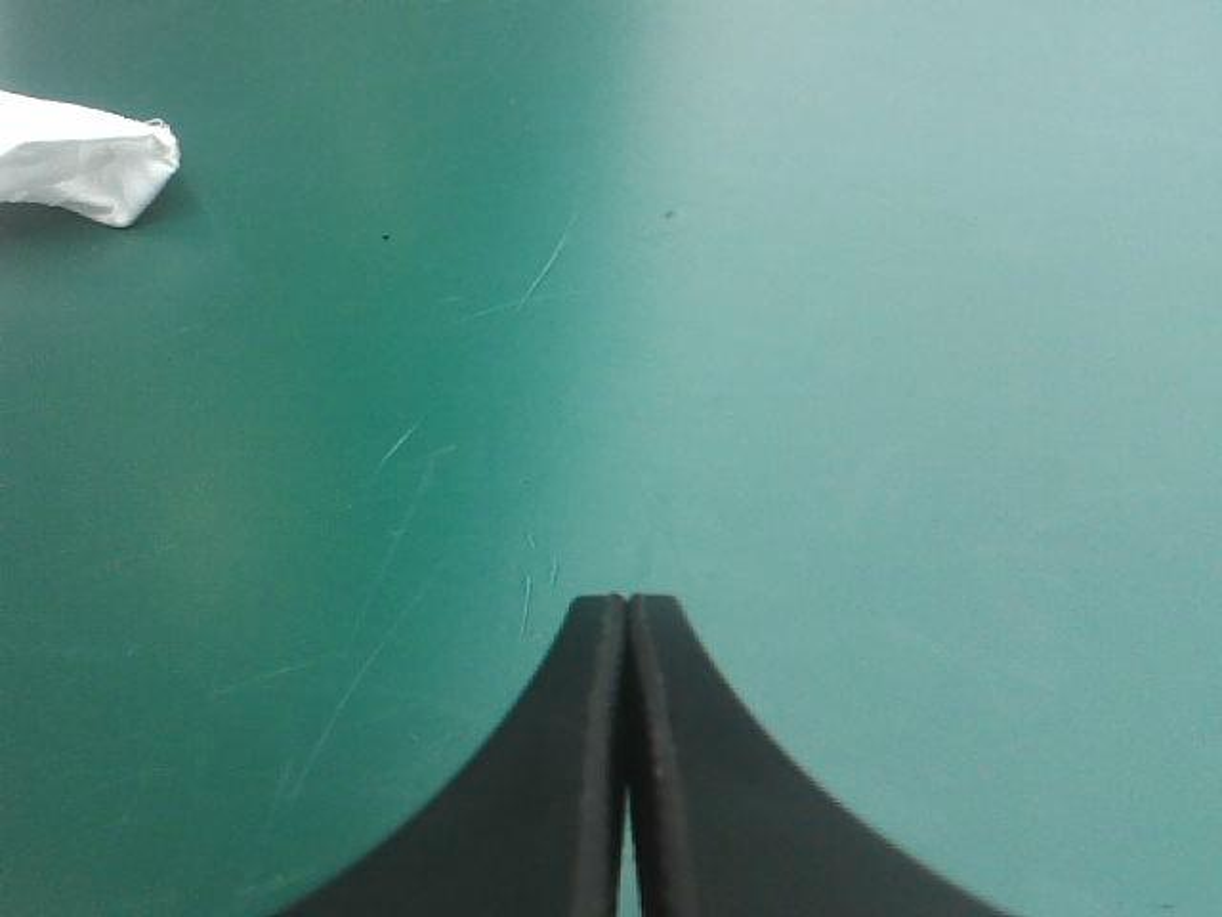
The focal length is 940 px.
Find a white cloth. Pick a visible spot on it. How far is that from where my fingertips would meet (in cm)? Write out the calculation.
Where the fingertips would meet: at (619, 662), depth ~ 12.2 cm
White cloth: at (96, 163), depth ~ 29.9 cm
Ahead = object depth - fingertip depth = 29.9 - 12.2 = 17.7 cm
Right of the fingertips ~ -16.2 cm
Down from the fingertips ~ -11.1 cm
Distance = sqrt(ahead**2 + right**2 + down**2) = sqrt(17.7**2 + (-16.2)**2 + (-11.1)**2) = 26.4 cm
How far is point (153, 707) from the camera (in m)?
0.207
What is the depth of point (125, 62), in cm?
37.7
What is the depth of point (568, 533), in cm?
22.8
